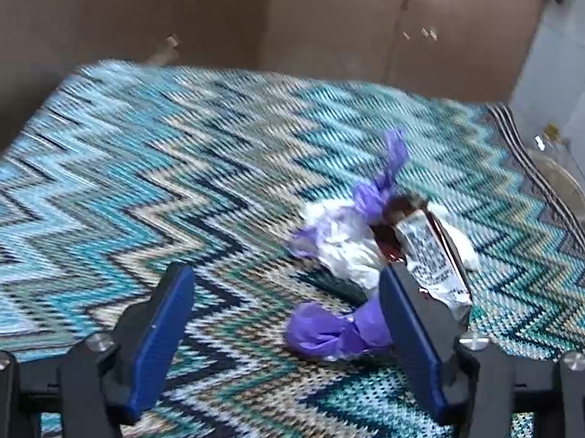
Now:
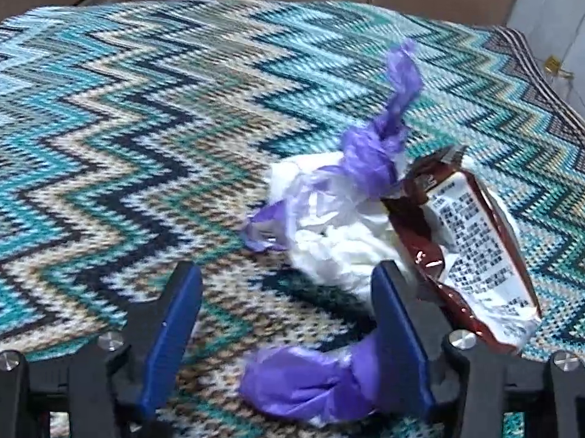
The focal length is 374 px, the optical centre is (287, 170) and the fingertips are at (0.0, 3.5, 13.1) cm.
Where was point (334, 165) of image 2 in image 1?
[348, 206]
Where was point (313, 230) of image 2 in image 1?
[334, 245]
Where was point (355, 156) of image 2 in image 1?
[362, 201]
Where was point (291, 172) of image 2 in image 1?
[319, 210]
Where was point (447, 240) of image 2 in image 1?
[410, 251]
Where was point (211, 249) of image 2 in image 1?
[264, 255]
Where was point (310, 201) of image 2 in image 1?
[332, 227]
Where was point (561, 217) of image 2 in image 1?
[518, 254]
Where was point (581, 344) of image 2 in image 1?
[525, 342]
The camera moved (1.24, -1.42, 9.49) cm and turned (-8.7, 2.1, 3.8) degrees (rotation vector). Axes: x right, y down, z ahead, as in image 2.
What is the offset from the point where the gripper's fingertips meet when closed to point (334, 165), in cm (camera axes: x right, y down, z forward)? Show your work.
Same point in image 1: (348, 206)
Lens distortion: too large to triangulate
Depth by eye ≈ 17.9 cm
Right of the camera = (x - centre x) · depth / focal length = (334 - 287) · 17.9 / 374 = 2.2 cm
Down from the camera = (y - centre y) · depth / focal length = (165 - 170) · 17.9 / 374 = -0.2 cm
From the fingertips = (right, down, depth) - fingertips = (2.2, -0.2, 17.9) - (0.0, 3.5, 13.1) = (2.2, -3.7, 4.8) cm
Is that point where the fingertips would close? no
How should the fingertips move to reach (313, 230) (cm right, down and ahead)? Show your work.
Same point in image 1: (334, 245)
Lens distortion: small
With the camera's turn undone = (334, 245) rotated by (8.7, -2.1, -3.8) degrees = (322, 184)
Parallax in y = 184 - 230 = -46 px
Pixels from centre = 184 - 170 = 14 px
Depth = (focal length · move down - pixels from centre · move ahead) / parallax = (374 · (-1.42) - 14 · 9.49) / (-46) = (-531.08 - 132.86) / (-46) = -663.94 / (-46) = 14.4 cm
Right of the camera = (x - centre x) · depth / focal length = (313 - 287) · 14.4 / 374 = 1.0 cm
Down from the camera = (y - centre y) · depth / focal length = (230 - 170) · 14.4 / 374 = 2.3 cm
From the fingertips = (right, down, depth) - fingertips = (1.0, 2.3, 14.4) - (0.0, 3.5, 13.1) = (1.0, -1.2, 1.3) cm
Is that point where the fingertips would close? no
